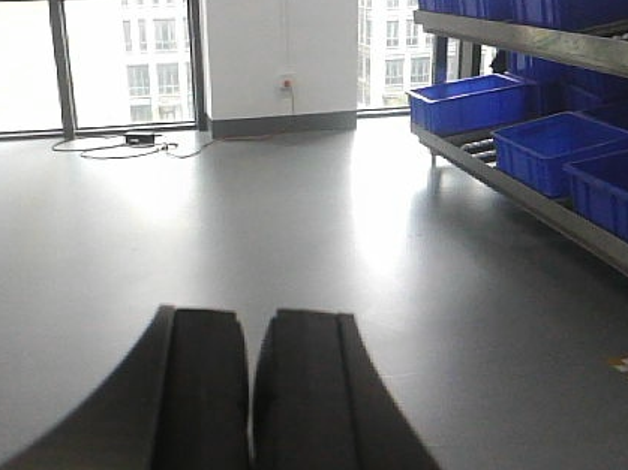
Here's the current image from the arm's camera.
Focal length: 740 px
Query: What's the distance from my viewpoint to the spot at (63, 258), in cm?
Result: About 248.2 cm.
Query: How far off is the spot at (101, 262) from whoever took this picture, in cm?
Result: About 245.5 cm.
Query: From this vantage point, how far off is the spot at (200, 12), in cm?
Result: I'd estimate 384.1 cm.
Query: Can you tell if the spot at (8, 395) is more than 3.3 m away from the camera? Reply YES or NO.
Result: NO
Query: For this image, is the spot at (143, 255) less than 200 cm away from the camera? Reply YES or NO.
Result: NO
